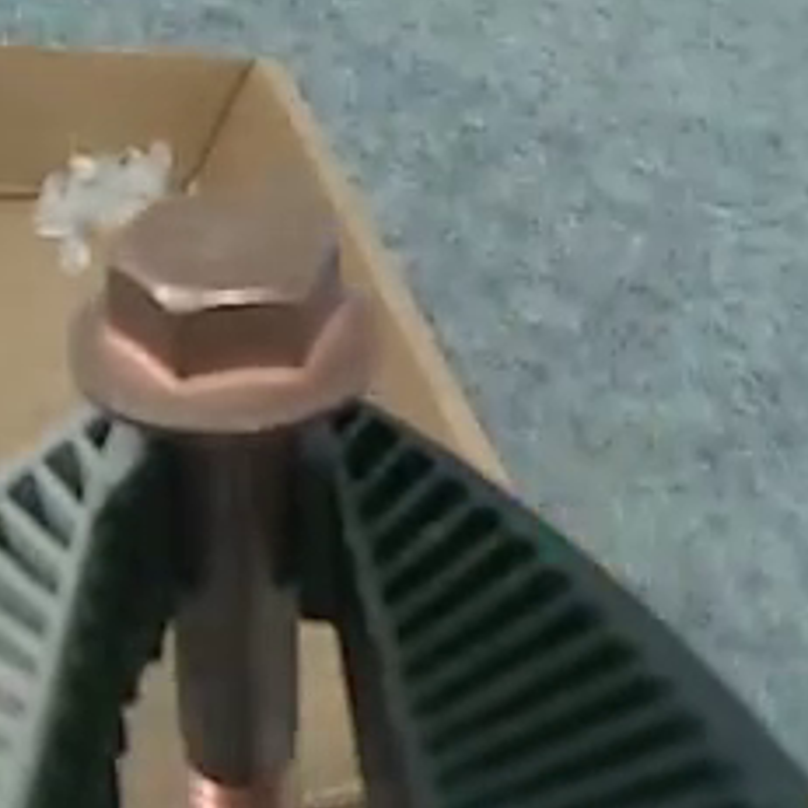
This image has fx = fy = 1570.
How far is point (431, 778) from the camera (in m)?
0.085
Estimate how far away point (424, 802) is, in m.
0.084
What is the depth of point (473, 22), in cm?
45.3
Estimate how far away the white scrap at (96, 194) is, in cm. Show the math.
Actual size: about 3.1 cm
Endpoints: (51, 237), (156, 140)
Apparent size = sqrt((156 - 51)^2 + (237 - 140)^2) = 143 px
Depth = focal length * actual size / apparent size = 1570 * 3.1 / 143 = 34.0 cm
